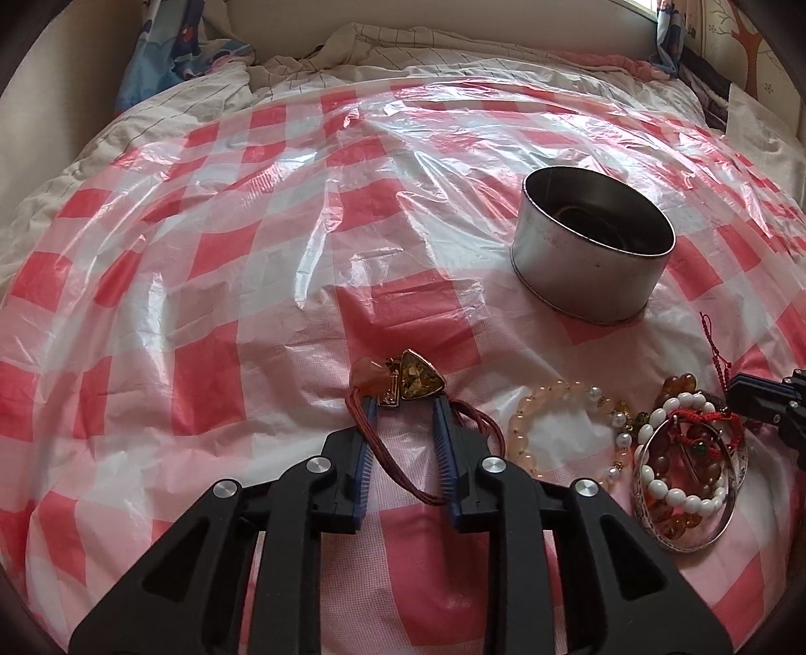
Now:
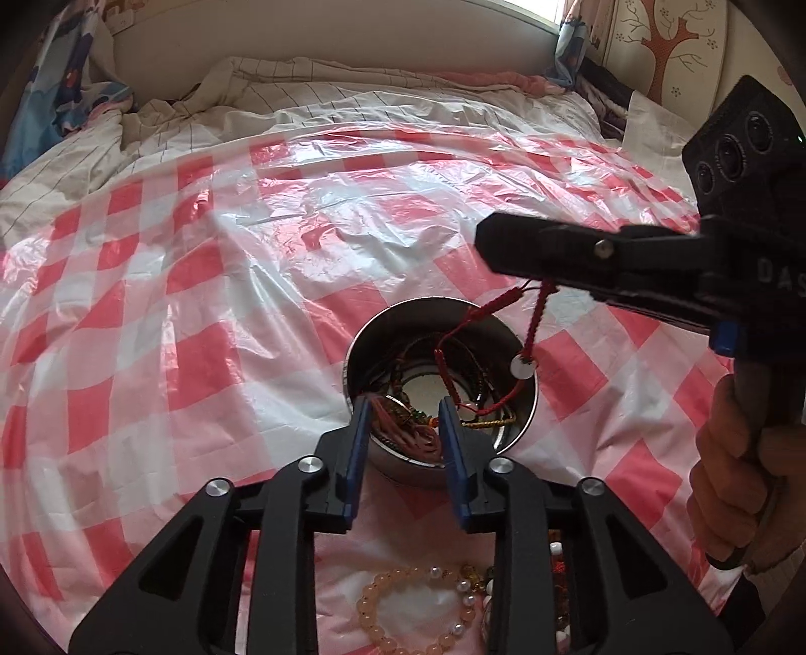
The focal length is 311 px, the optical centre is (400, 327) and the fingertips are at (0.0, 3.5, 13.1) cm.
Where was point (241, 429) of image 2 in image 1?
[410, 240]
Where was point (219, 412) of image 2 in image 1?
[387, 231]
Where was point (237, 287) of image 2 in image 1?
[402, 162]
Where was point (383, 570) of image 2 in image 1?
[543, 384]
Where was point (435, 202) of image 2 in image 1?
[567, 137]
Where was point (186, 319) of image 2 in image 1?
[350, 179]
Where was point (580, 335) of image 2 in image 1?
[697, 243]
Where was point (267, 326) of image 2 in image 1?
[435, 184]
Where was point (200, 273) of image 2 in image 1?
[361, 155]
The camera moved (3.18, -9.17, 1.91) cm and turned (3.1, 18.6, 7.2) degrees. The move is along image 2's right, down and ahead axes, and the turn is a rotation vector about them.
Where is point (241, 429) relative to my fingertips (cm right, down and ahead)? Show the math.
In image 1: (410, 240)
Lens distortion: too large to triangulate
Estimated depth ≈ 14.8 cm
Right of the camera ≈ -8.8 cm
Down from the camera ≈ 5.5 cm
From the fingertips = (right, down, depth) − fingertips = (-8.8, 5.5, 14.8) − (0.0, 3.5, 13.1) = (-8.8, 2.0, 1.7) cm
Between the fingers? no
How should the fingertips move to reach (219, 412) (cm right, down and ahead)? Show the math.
In image 1: (387, 231)
Lens distortion: too large to triangulate
Estimated depth ≈ 15.1 cm
Right of the camera ≈ -10.3 cm
Down from the camera ≈ 4.8 cm
From the fingertips = (right, down, depth) − fingertips = (-10.3, 4.8, 15.1) − (0.0, 3.5, 13.1) = (-10.3, 1.3, 2.0) cm
Between the fingers? no
